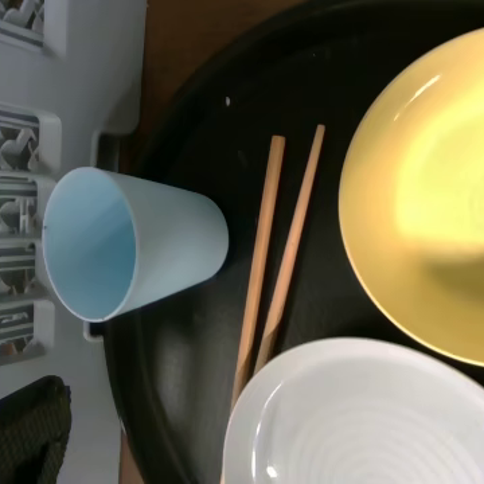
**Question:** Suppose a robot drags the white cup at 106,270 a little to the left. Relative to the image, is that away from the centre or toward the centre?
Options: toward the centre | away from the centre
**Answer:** away from the centre

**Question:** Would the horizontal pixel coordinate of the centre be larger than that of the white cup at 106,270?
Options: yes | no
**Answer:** yes

